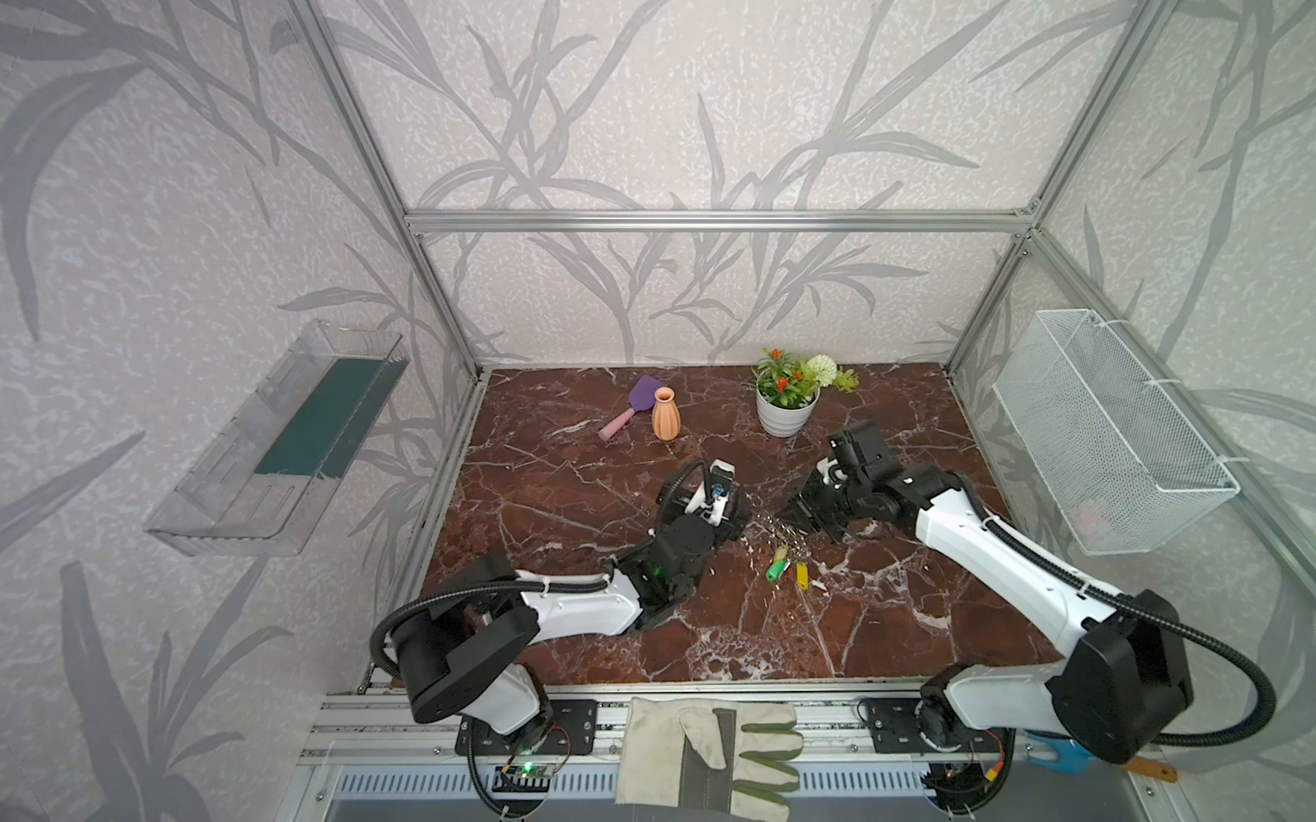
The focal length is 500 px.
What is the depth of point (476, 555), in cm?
93.0
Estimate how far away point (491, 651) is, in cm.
43.6
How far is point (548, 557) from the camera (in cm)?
92.8
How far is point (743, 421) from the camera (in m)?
1.131
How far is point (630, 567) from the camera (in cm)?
65.7
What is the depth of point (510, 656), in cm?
44.6
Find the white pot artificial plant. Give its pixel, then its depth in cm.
(788, 389), 99.3 cm
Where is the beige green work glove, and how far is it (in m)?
(687, 754), 0.722 m
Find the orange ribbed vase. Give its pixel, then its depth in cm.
(666, 420), 103.4 cm
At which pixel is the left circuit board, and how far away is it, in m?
(526, 773), 0.715 m
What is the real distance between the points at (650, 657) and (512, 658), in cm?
41.8
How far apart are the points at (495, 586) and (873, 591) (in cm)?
66.0
